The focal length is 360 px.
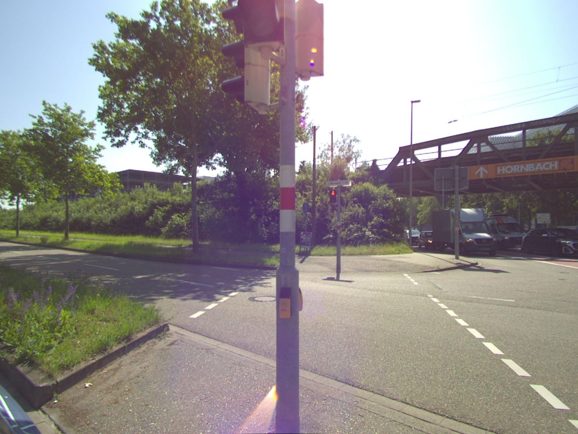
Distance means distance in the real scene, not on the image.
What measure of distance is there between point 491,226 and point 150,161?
28796 millimetres

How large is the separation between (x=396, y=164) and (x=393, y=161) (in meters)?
0.42

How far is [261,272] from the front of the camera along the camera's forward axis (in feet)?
45.7

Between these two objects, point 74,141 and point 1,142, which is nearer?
point 74,141

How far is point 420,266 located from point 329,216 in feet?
37.0

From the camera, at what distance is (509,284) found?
38.8 ft

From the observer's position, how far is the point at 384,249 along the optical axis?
78.8ft

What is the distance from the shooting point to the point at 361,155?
241 ft

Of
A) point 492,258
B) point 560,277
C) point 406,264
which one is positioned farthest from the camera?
point 492,258

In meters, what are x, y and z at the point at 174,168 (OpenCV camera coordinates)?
(-10.22, -4.19, 32.04)

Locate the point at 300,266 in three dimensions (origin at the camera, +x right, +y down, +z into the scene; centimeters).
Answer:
(51, 222, 1656)

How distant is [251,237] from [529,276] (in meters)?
20.4

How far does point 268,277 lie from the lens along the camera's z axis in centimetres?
1300

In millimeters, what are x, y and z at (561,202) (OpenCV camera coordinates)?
(41746, -2177, 55761)

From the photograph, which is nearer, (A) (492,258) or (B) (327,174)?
(A) (492,258)

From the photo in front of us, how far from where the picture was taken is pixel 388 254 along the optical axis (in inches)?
794

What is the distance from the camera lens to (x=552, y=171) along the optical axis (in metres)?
24.2

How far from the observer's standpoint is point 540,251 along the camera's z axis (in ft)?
72.2

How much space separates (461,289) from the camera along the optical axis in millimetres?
10577

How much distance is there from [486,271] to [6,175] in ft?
158

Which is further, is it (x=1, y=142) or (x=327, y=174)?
(x=1, y=142)

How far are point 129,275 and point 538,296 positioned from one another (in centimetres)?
1245

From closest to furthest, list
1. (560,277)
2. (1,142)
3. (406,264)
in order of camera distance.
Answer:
(560,277) < (406,264) < (1,142)
